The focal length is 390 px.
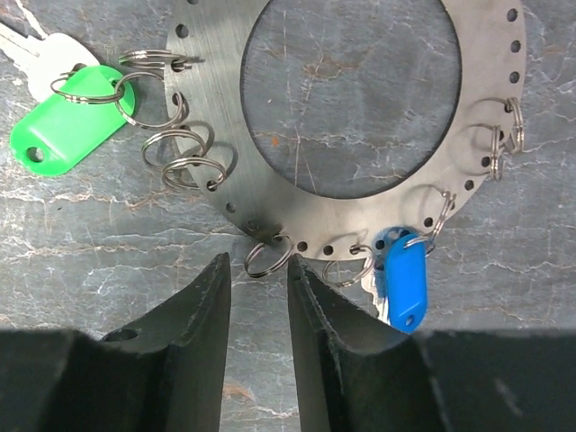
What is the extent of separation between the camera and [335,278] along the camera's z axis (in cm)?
17.2

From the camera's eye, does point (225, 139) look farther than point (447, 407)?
Yes

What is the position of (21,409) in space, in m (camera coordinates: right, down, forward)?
(-0.021, 0.015, 0.028)

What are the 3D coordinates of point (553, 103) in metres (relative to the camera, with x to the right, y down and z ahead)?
(0.109, -0.047, 0.167)

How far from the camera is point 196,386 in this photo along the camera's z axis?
2.75 inches

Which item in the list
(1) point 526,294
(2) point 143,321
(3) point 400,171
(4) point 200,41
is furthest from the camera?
(1) point 526,294

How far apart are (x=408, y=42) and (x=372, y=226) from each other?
7.2 centimetres

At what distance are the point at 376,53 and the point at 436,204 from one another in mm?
67

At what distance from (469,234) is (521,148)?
0.136ft

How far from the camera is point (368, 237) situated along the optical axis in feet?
0.551

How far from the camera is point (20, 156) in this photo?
131 mm

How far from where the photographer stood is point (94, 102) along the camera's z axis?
0.125 m

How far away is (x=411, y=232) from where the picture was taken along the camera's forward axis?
170 mm

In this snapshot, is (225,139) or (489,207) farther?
(489,207)

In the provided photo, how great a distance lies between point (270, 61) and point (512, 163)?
111 millimetres

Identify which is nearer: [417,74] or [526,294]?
[417,74]

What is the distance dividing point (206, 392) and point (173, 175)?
88 mm

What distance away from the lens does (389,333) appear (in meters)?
0.076

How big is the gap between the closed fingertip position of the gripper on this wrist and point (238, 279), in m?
0.020

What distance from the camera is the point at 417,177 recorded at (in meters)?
0.164

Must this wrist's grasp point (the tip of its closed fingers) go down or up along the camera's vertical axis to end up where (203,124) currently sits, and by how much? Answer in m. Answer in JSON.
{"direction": "up", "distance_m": 0.051}

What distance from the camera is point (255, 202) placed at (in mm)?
155

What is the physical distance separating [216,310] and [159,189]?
0.223 ft

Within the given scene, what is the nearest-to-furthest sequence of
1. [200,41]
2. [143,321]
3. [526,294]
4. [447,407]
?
1. [447,407]
2. [143,321]
3. [200,41]
4. [526,294]

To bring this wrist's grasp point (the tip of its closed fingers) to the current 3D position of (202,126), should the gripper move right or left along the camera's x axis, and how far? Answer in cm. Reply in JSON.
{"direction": "left", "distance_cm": 2.0}

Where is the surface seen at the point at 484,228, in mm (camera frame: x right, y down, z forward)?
(87, 5, 178)

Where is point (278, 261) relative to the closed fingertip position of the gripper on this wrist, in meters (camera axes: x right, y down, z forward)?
(0.007, 0.002, 0.015)
